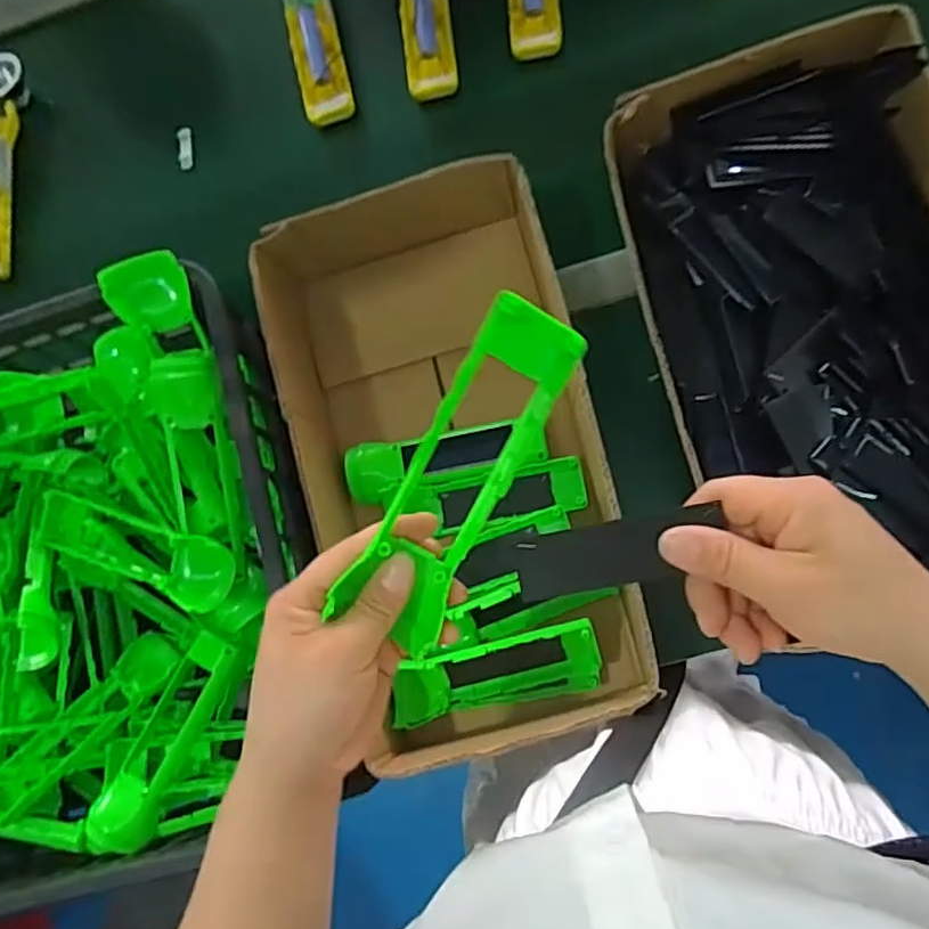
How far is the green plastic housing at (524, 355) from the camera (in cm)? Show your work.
Opposite edges: (563, 322), (392, 640)
True size ≈ 16.2 cm
Size in pixels = √((563 − 392)² + (640 − 322)²) = 361 px
Focal length ≈ 690 px
Depth = focal length × true size ÷ size in pixels = 690 × 16.2 ÷ 361 = 31.0 cm
